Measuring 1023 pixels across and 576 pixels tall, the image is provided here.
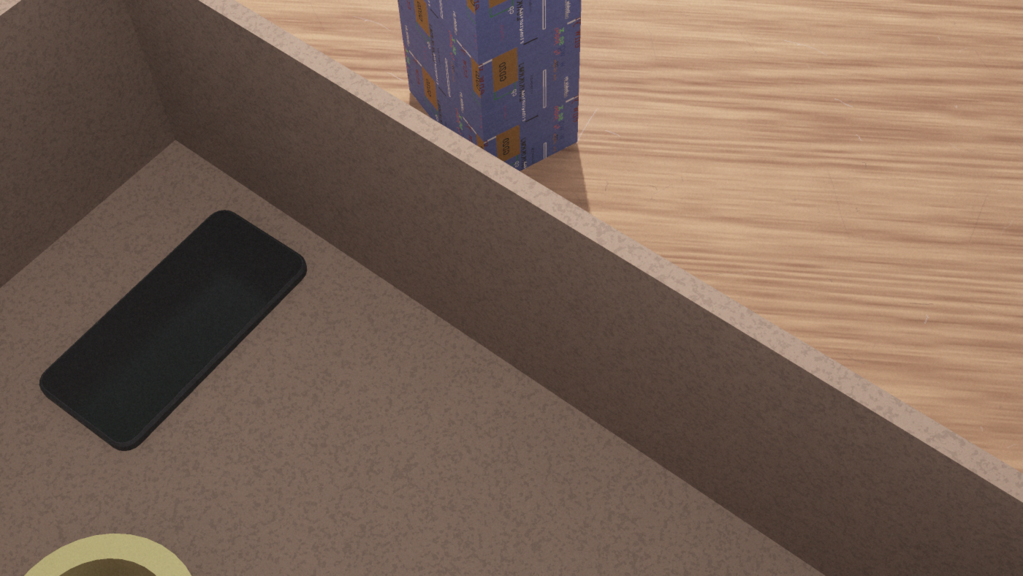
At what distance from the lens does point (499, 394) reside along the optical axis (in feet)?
2.412

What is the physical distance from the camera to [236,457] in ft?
2.353

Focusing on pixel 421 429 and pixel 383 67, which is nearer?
pixel 421 429

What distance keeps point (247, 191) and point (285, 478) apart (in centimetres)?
20.4

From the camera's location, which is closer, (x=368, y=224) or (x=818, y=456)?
(x=818, y=456)

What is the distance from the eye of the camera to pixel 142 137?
81.8 cm

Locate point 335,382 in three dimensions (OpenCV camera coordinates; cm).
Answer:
(-10.1, 5.4, 74.2)

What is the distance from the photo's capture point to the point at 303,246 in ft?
2.610

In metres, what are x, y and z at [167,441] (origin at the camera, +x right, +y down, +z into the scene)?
(-0.192, 0.086, 0.724)

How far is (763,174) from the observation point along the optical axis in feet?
2.695

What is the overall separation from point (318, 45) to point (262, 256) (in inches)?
7.32

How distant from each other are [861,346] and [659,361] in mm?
180

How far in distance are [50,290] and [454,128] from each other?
266 millimetres

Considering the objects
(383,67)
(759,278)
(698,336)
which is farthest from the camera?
(383,67)

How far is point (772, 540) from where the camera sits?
2.240 feet

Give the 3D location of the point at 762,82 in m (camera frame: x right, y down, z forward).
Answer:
(0.167, -0.137, 0.864)

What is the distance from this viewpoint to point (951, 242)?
78.9 cm

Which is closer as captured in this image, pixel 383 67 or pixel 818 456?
pixel 818 456

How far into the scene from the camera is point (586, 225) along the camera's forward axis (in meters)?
0.592

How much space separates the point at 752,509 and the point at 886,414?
6.06 inches

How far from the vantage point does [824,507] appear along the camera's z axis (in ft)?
2.037

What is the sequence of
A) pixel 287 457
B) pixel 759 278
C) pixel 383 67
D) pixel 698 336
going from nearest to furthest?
pixel 698 336
pixel 287 457
pixel 759 278
pixel 383 67

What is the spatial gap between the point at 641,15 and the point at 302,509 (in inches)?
16.57
